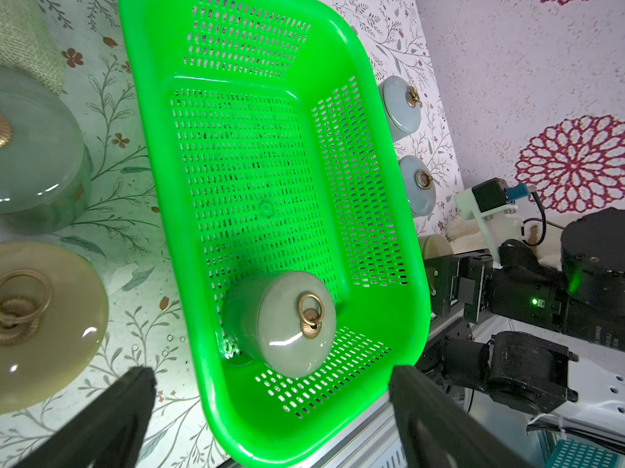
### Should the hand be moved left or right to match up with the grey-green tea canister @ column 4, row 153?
left

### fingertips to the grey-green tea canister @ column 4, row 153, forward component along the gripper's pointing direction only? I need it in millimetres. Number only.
75

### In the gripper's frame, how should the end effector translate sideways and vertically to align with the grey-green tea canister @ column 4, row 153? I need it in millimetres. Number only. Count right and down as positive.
(-142, -61)

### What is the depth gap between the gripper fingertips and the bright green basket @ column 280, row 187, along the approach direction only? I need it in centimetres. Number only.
25.1

